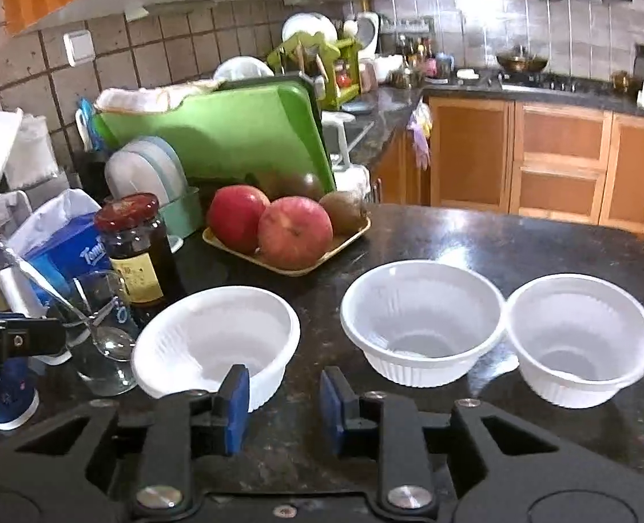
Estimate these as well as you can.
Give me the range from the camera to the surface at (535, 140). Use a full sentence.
The image puts the surface at (535, 140) at a depth of 87 in.
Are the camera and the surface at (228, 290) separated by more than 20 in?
No.
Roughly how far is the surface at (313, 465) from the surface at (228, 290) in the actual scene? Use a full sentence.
Measured in 3D, the distance from the surface at (313, 465) to the surface at (228, 290) is 7 in.
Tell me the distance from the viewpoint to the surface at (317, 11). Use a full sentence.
The z-distance from the camera to the surface at (317, 11) is 87 in.
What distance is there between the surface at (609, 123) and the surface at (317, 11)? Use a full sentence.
The segment joining the surface at (609, 123) and the surface at (317, 11) has a length of 72 in.
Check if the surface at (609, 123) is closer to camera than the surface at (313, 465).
No.
